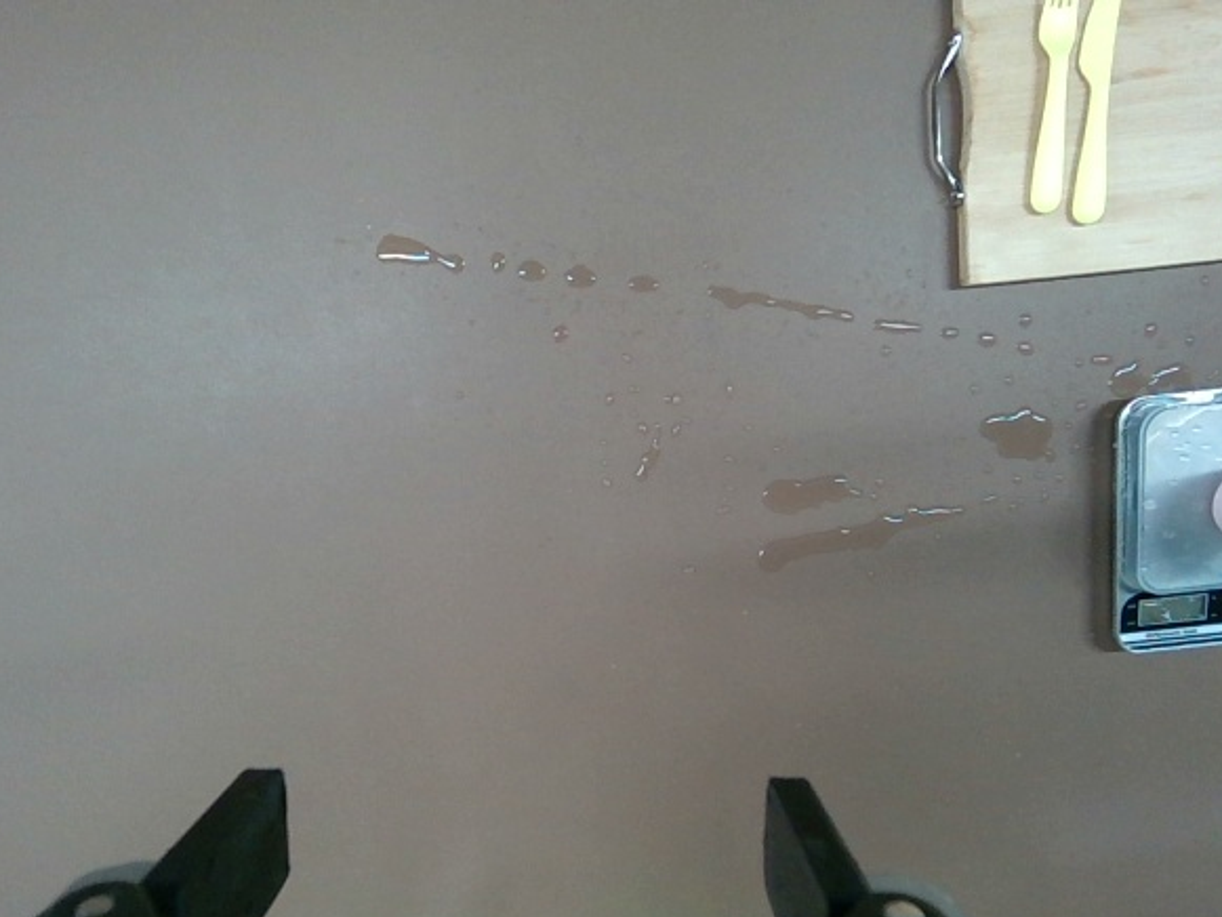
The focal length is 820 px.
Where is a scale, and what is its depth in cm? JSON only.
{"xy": [1176, 440], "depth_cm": 59.4}
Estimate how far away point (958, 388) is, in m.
0.624
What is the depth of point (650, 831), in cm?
68.5
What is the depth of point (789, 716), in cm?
66.9
